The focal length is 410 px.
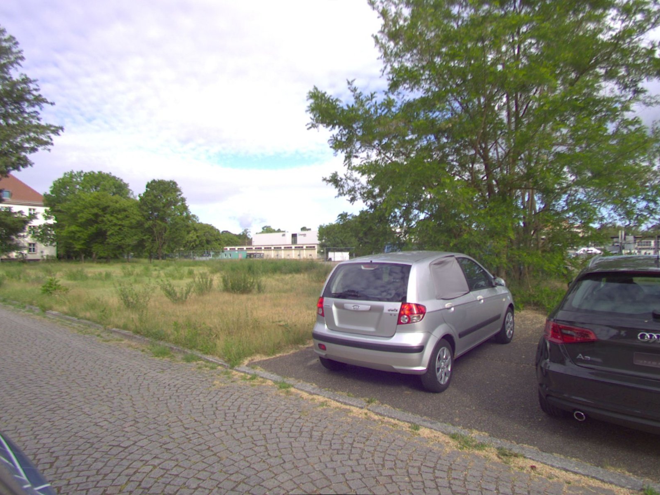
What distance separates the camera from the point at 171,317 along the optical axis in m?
9.98

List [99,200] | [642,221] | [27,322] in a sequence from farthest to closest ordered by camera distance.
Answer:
[99,200] > [27,322] > [642,221]

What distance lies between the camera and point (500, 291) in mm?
5761

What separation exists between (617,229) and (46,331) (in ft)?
43.9

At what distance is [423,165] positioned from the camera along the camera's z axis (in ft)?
26.3

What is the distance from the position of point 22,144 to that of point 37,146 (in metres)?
1.79

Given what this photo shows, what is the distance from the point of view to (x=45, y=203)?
251 feet

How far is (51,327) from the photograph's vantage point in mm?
9417

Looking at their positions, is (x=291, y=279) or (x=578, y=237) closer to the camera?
(x=578, y=237)

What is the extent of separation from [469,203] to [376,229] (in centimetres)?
230

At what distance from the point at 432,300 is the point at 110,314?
8.29 meters

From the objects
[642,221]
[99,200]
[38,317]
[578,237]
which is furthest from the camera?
[99,200]

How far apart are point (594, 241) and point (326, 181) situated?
994 centimetres

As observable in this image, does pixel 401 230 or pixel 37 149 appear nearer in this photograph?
pixel 401 230

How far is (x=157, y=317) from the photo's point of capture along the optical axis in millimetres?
9767

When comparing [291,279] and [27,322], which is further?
[291,279]

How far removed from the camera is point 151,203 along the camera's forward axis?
5330 centimetres

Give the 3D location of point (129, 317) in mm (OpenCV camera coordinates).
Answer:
(-4700, 1605, 9742)

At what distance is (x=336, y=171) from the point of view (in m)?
11.6

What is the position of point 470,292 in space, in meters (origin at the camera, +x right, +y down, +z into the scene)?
(1.73, 0.54, 5.06)

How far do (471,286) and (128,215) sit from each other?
6588cm

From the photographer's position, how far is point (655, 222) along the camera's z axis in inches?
341

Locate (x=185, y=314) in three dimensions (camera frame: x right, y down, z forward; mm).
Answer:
(-3829, 1727, 10968)
